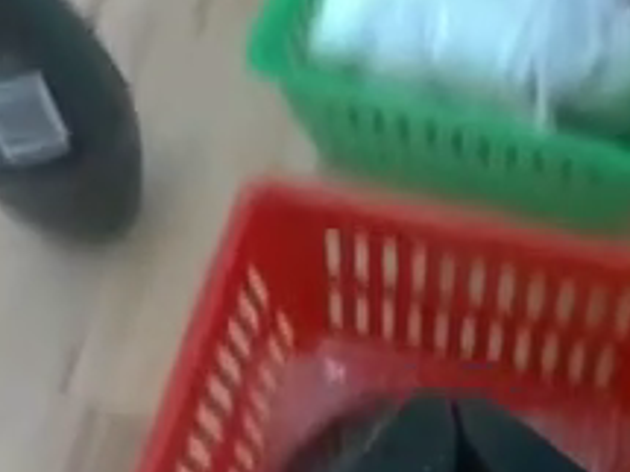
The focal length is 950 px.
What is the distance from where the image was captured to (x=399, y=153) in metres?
0.262

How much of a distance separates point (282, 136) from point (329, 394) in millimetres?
87

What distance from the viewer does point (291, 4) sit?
0.820ft

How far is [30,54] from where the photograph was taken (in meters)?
0.217

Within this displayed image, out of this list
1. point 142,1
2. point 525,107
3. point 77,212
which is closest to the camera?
point 525,107

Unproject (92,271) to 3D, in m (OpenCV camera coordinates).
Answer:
(-0.065, 0.011, 0.283)

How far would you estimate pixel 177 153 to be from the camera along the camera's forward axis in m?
0.300

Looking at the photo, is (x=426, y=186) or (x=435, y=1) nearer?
(x=435, y=1)

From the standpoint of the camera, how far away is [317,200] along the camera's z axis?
218 millimetres

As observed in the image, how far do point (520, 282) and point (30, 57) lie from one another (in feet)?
0.398

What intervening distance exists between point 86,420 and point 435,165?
4.65 inches

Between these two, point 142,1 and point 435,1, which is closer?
point 435,1

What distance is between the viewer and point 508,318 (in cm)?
22.8

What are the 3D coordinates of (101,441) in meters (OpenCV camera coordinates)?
(-0.057, 0.055, 0.258)

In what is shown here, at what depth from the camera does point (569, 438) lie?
239 mm

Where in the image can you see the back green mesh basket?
[441, 148]

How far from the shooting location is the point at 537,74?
0.742 ft

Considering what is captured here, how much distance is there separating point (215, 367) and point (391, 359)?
0.186 ft
